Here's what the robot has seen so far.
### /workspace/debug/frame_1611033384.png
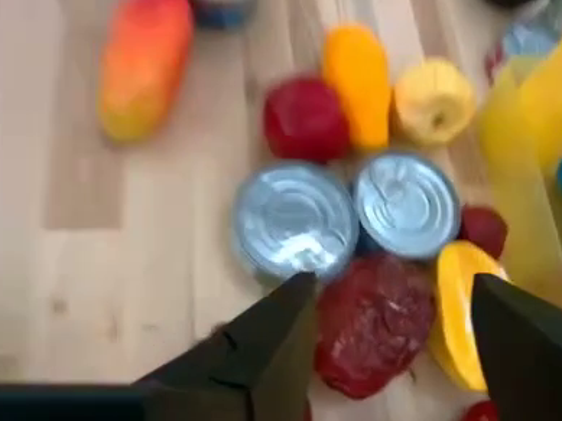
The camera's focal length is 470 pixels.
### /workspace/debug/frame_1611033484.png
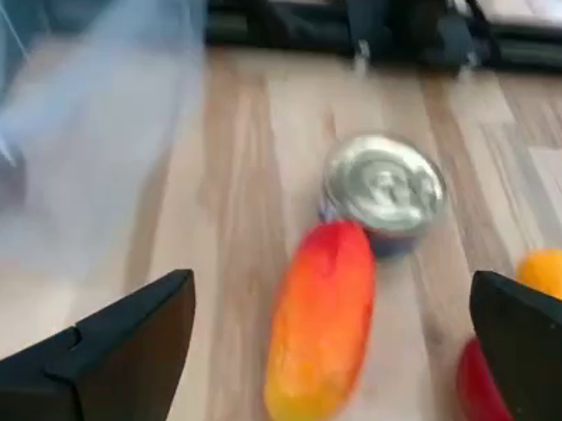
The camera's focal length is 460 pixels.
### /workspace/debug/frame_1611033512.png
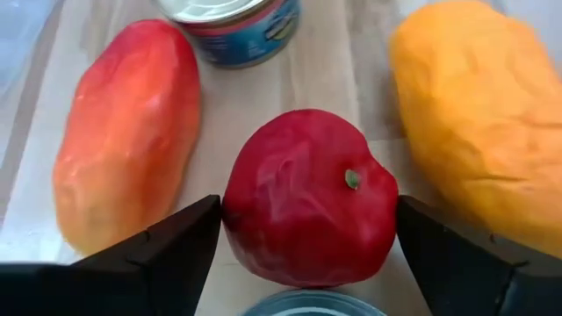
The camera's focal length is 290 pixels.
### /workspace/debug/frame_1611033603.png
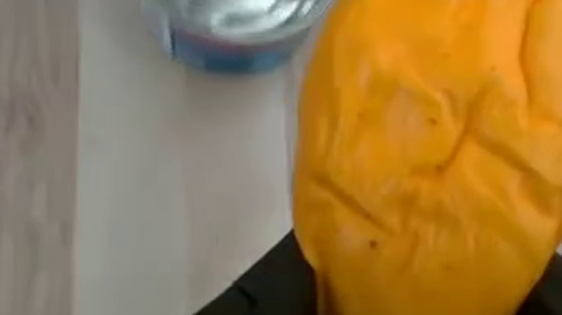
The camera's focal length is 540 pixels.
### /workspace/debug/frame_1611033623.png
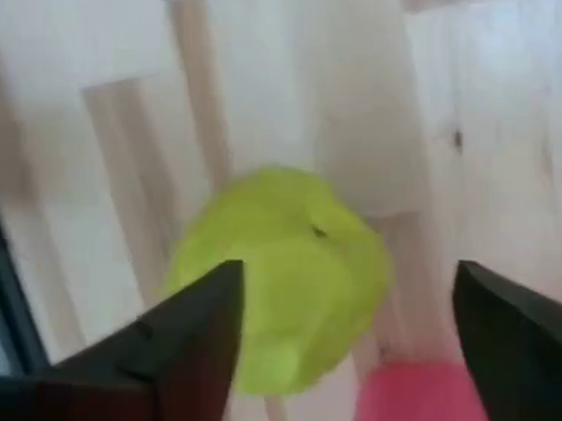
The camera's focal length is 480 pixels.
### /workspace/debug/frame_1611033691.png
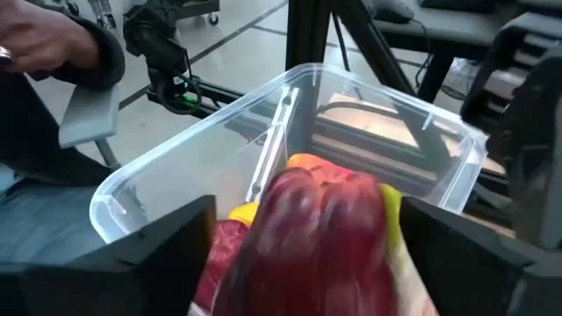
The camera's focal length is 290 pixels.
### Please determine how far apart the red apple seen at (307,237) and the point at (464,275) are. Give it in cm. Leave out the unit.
5.2

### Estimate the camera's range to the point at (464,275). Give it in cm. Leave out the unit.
7.3

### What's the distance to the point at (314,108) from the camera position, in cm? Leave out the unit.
33.3

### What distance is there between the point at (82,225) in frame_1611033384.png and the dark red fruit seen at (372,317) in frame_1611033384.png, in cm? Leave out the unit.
19.6

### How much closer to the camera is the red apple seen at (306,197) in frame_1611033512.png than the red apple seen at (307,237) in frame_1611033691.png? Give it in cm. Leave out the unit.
2.4

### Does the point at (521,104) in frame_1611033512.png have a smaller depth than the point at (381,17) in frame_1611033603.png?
no

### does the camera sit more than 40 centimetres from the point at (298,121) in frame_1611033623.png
no

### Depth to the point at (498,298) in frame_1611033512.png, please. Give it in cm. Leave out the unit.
6.2

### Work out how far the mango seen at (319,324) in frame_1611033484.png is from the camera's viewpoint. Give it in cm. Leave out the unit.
23.5

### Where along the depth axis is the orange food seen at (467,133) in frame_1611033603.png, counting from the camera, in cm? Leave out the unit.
7.1

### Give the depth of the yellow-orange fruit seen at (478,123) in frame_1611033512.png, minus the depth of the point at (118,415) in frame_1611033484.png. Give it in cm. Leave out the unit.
2.8

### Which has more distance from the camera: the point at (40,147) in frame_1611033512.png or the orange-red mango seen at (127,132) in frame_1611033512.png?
point at (40,147) in frame_1611033512.png

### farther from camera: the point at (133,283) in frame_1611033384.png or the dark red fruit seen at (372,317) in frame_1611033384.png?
point at (133,283) in frame_1611033384.png

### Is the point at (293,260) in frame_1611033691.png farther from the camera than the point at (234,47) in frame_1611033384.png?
no

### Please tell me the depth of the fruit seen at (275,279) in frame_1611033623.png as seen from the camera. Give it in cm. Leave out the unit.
14.2

